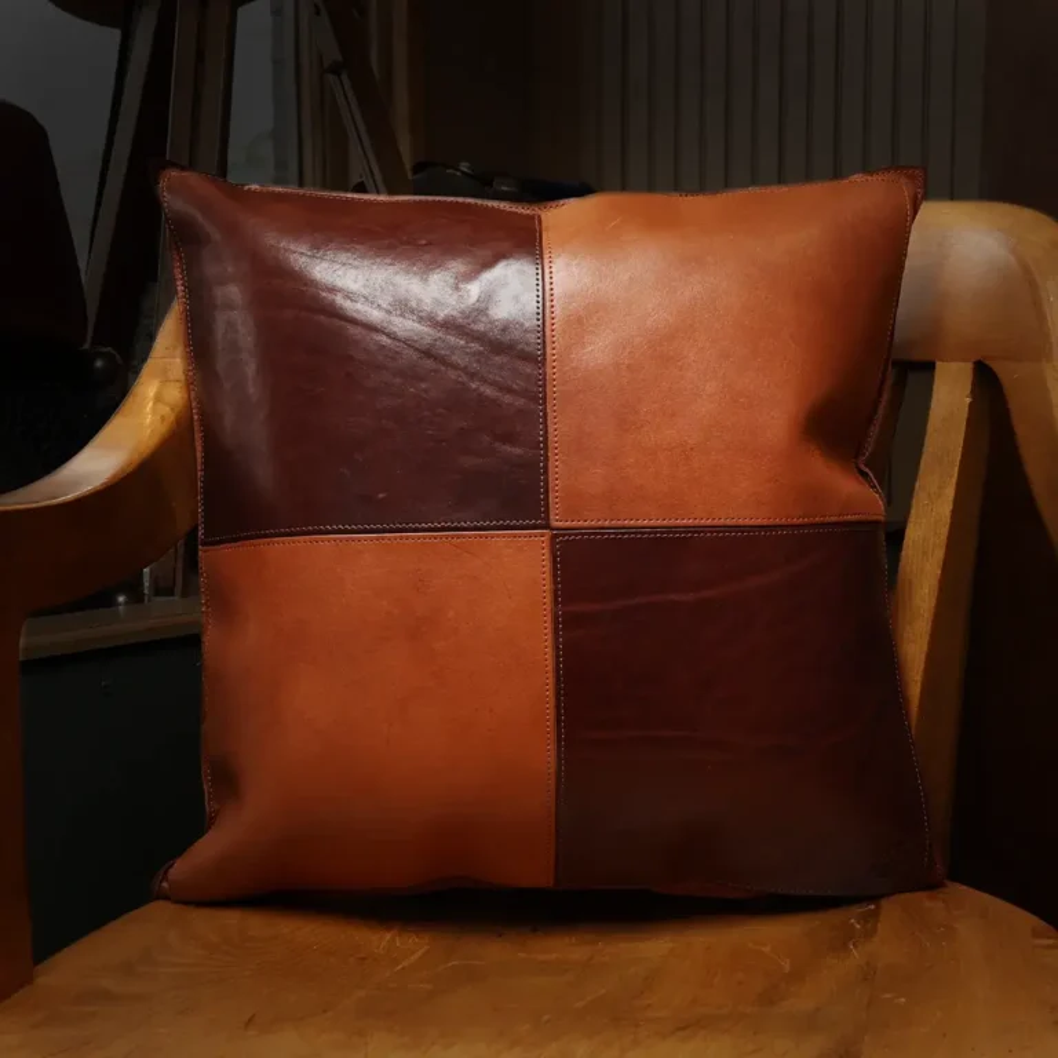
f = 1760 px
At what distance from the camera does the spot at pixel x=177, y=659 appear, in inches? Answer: 56.4 in
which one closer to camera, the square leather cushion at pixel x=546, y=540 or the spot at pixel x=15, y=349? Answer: the square leather cushion at pixel x=546, y=540
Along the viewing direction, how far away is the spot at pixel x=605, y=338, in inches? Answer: 38.7 in
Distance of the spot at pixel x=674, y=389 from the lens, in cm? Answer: 97.9 cm
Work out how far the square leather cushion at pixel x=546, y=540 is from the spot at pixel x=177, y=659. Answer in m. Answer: 0.555 m
